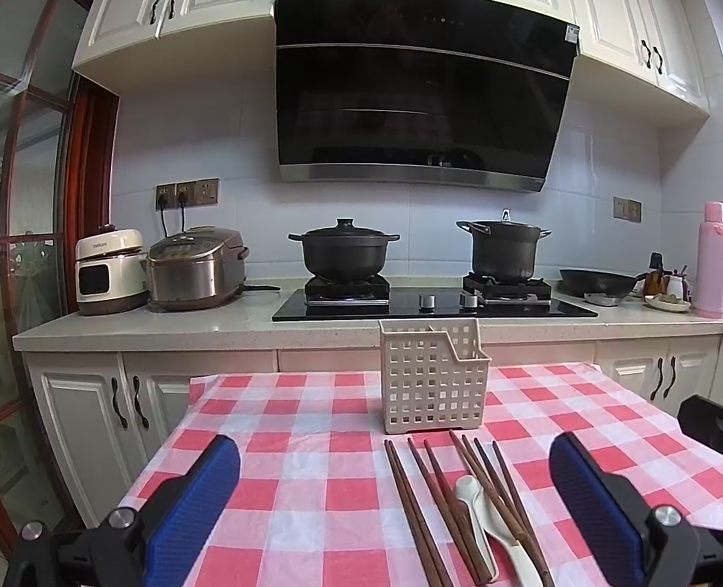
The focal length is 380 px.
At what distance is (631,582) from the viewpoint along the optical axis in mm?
47

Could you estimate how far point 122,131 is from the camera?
3.889ft

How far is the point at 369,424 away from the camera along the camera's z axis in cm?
52.3

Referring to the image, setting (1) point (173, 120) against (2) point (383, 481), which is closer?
(2) point (383, 481)

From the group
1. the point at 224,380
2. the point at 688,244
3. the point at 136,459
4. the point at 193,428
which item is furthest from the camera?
the point at 688,244

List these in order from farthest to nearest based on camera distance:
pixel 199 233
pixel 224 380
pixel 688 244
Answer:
pixel 688 244 > pixel 199 233 > pixel 224 380

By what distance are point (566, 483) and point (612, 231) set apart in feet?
5.340

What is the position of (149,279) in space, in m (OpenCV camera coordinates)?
(-0.584, -0.052, 0.919)

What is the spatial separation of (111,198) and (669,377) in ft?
6.655

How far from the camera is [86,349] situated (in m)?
0.708

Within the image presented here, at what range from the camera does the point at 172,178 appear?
4.028 feet

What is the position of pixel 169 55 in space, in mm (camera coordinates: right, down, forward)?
(-645, -800, 943)

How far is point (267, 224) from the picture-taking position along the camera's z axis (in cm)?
127.3

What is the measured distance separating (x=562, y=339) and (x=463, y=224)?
1.405 feet

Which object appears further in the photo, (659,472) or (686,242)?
(686,242)

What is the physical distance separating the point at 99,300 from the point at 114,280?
0.259ft

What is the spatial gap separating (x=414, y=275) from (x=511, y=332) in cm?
61.6

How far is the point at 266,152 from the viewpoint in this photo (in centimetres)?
123.4

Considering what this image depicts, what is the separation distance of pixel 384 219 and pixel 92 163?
1181 mm

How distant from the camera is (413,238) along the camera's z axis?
1304 millimetres

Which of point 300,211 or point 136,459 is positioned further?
point 300,211

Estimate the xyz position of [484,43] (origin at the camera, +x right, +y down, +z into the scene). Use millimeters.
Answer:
(337, -752, 893)

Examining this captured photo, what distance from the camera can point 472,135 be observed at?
1.092 metres
